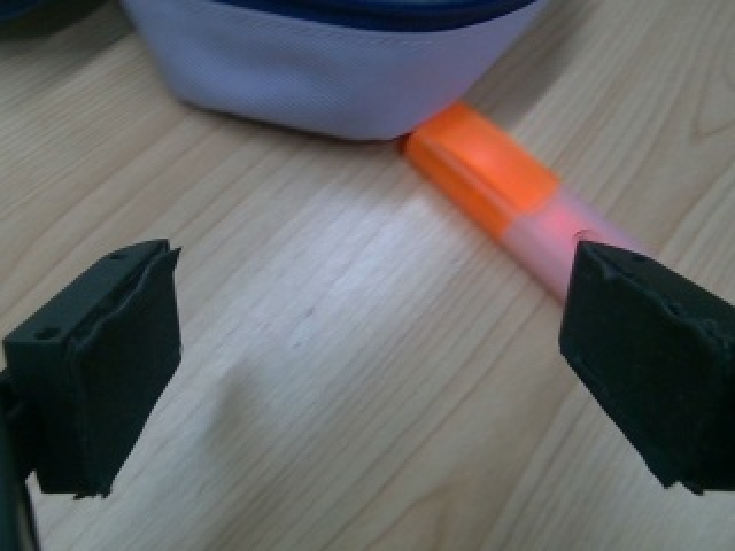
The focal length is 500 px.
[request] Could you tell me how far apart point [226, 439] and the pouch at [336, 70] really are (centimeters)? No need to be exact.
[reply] 10 centimeters
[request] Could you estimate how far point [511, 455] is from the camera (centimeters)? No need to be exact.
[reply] 12 centimeters
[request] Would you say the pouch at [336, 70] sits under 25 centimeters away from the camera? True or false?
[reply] True
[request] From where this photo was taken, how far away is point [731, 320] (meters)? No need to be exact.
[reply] 0.07 meters
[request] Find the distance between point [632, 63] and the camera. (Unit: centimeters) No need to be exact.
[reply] 18 centimeters
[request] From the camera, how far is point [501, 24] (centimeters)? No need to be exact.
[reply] 14 centimeters
